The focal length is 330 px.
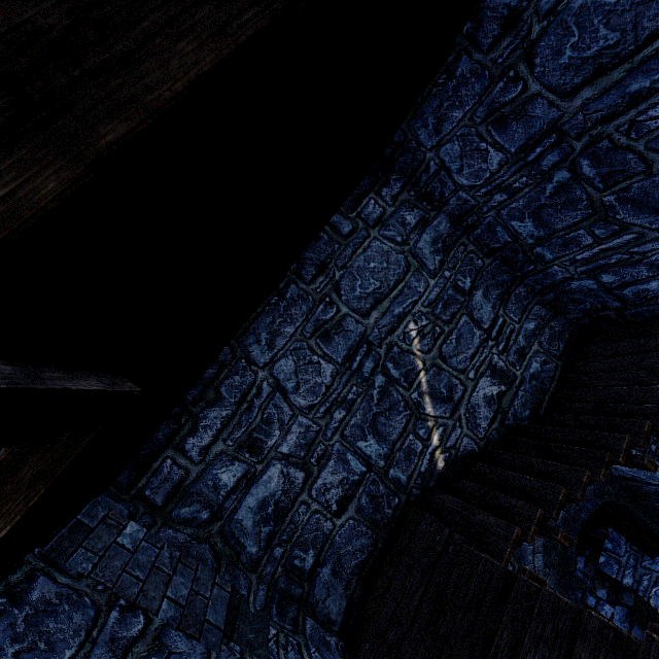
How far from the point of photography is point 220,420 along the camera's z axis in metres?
4.07

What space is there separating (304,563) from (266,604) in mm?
629

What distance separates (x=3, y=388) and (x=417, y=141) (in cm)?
555

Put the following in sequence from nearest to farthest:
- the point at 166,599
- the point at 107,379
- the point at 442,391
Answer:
the point at 107,379 → the point at 166,599 → the point at 442,391

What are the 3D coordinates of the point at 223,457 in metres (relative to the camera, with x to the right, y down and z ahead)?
(-1.28, 1.56, 4.01)

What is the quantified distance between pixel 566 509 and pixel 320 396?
16.7 feet

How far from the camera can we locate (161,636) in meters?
2.29

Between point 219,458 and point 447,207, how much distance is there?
5.07 m

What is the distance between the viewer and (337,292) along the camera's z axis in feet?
15.8

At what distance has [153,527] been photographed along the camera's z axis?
11.3ft

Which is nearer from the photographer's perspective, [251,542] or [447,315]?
[251,542]

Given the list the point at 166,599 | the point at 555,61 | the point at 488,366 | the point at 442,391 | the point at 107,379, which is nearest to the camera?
the point at 107,379

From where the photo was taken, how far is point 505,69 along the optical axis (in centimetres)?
364

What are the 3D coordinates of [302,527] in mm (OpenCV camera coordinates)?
(-341, 2474, 4113)

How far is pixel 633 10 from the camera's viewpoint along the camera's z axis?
2822 mm

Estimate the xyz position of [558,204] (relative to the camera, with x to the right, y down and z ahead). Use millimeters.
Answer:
(3110, -1698, 4473)

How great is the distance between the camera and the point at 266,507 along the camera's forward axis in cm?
404

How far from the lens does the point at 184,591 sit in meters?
2.75

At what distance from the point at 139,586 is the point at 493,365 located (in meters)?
5.22

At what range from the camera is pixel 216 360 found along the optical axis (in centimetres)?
419

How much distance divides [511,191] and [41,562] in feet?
20.5

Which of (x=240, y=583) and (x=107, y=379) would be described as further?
(x=240, y=583)

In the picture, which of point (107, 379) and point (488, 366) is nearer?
point (107, 379)
